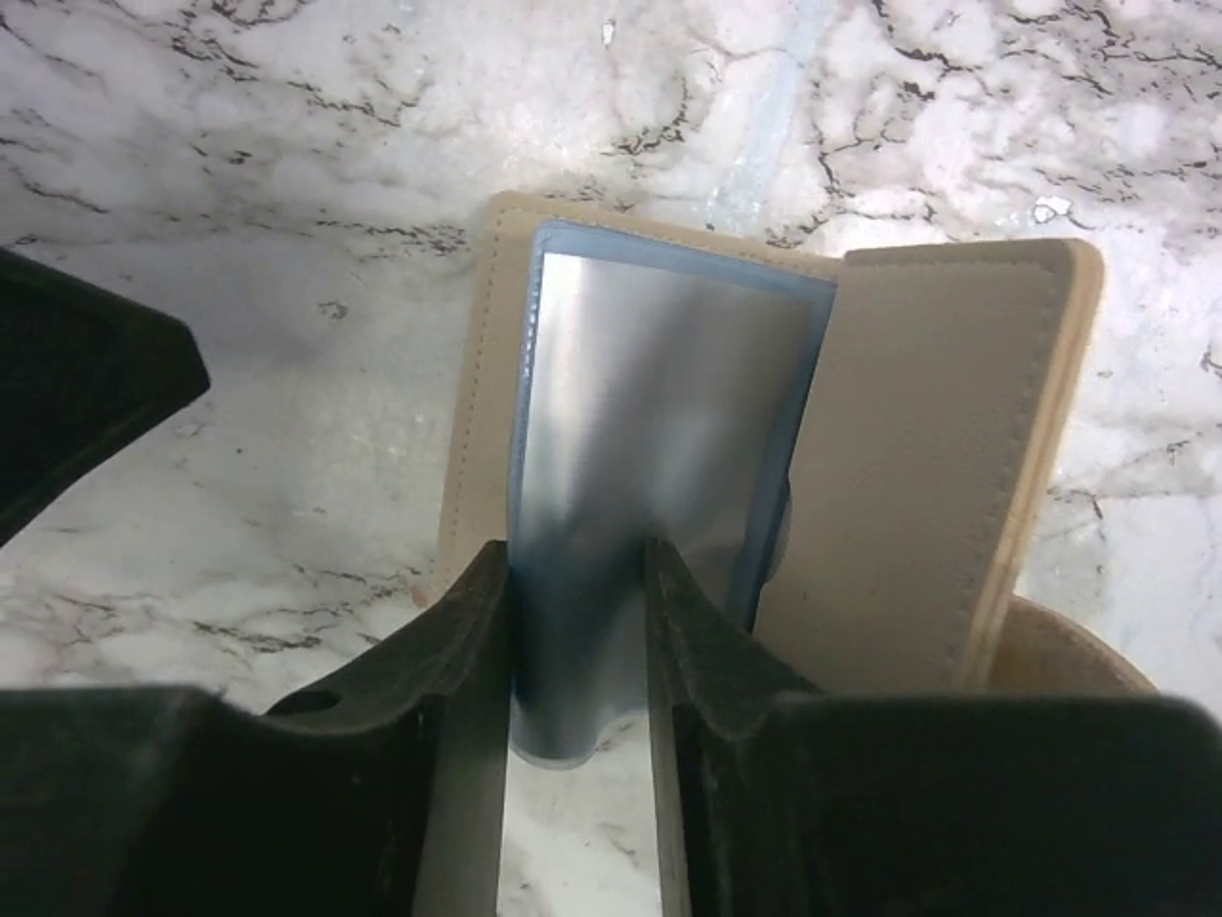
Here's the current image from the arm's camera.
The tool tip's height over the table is 0.025 m.
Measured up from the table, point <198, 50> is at 0.000 m.
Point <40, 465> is 0.068 m above the table.
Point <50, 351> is 0.065 m above the table.
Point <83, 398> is 0.062 m above the table.
